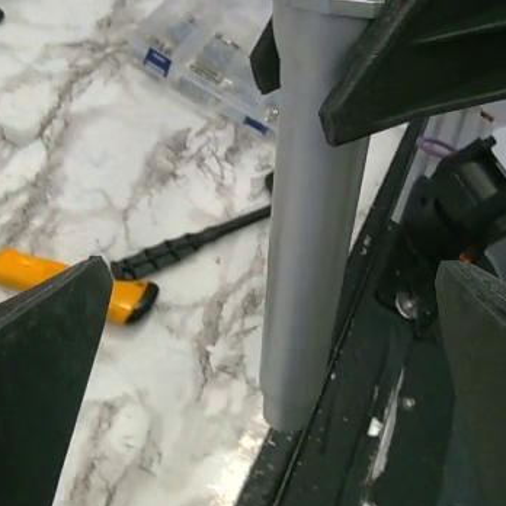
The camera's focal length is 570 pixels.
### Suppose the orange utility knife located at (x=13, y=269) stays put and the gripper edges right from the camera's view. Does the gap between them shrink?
no

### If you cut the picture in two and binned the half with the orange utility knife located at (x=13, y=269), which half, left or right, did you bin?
left

